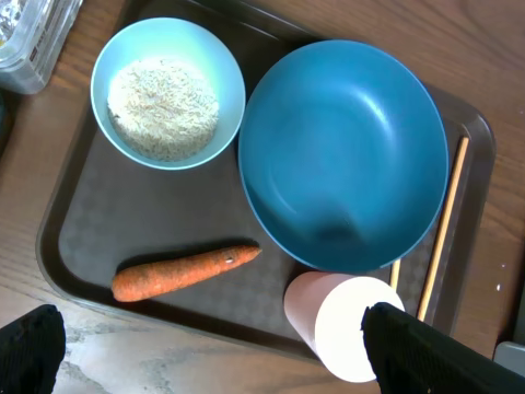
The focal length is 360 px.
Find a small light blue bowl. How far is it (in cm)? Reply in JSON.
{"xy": [159, 37], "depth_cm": 29.0}
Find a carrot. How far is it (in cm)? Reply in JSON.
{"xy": [151, 279], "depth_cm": 28.4}
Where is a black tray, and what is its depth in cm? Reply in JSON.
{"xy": [132, 211], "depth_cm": 31.0}
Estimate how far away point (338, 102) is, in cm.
35.1
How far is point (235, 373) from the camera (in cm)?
32.8
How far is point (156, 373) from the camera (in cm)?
31.3
